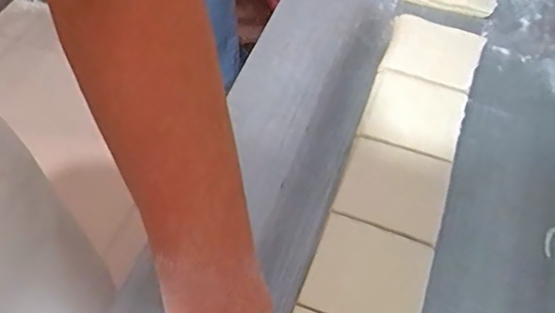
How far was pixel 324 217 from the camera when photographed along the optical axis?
416 mm

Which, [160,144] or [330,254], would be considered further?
[330,254]

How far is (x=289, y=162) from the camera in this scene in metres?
0.446

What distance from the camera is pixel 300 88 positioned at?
49.5cm

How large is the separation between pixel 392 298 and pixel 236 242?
0.134 meters

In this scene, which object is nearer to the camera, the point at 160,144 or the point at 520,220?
the point at 160,144

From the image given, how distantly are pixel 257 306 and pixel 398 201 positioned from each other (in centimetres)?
15.5

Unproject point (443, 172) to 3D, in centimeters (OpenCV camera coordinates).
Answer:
(13.6, 1.3, 43.2)

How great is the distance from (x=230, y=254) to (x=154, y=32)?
131 millimetres

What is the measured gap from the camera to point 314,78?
505 millimetres

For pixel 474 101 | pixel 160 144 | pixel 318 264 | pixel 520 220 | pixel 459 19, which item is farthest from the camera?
pixel 459 19

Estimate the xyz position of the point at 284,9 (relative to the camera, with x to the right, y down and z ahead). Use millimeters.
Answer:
(7, -154, 552)

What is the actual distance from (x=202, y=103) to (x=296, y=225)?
14.8 cm

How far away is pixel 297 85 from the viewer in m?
0.497

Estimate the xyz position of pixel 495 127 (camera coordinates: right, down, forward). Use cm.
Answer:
(19.7, -2.7, 47.8)

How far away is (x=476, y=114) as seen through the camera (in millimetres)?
484

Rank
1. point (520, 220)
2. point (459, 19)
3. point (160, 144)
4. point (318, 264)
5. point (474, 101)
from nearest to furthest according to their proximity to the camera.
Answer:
point (160, 144) < point (318, 264) < point (520, 220) < point (474, 101) < point (459, 19)

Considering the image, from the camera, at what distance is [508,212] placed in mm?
436

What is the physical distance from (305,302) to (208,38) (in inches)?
7.57

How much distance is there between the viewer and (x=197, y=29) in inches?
11.81

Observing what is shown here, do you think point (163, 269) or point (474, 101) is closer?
point (163, 269)

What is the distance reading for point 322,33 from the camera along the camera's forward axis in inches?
21.24

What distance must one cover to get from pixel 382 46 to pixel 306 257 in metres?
0.241
